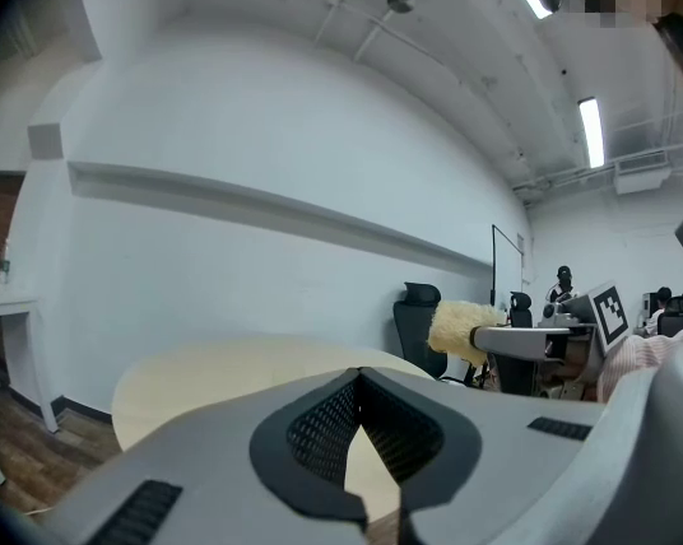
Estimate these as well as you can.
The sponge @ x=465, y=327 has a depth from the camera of 177mm.
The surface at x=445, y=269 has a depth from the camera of 1490mm.
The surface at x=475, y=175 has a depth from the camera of 1655mm.
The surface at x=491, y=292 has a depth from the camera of 1158mm.
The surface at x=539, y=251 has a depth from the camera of 2248mm.
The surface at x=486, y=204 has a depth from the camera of 1702mm.
